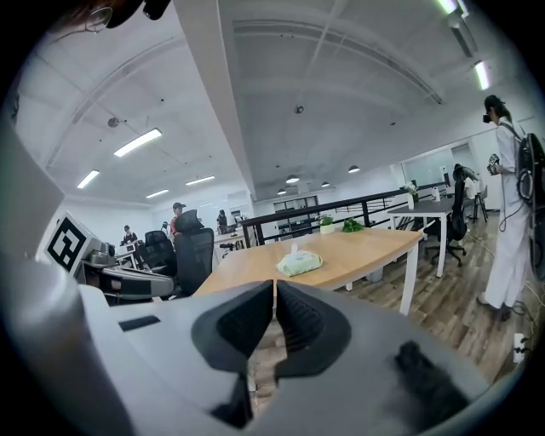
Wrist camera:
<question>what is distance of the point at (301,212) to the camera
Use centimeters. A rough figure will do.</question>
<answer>139 cm or so.</answer>
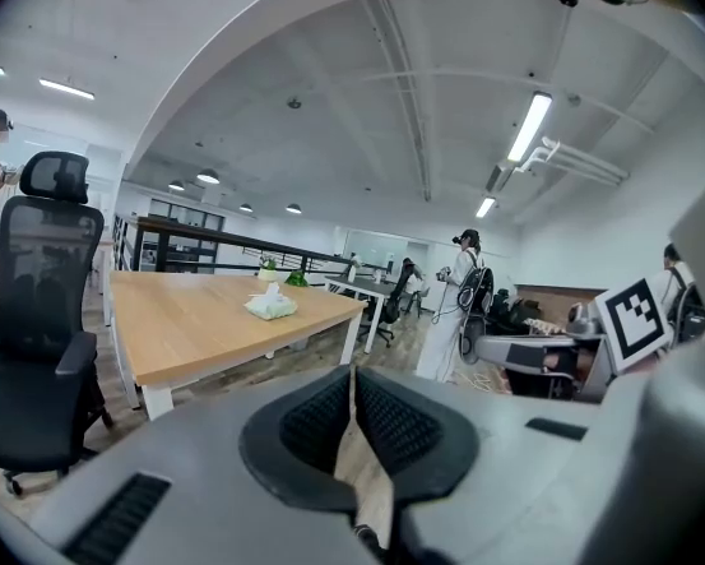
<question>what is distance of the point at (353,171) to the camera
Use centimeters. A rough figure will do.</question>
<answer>473 cm or so.</answer>
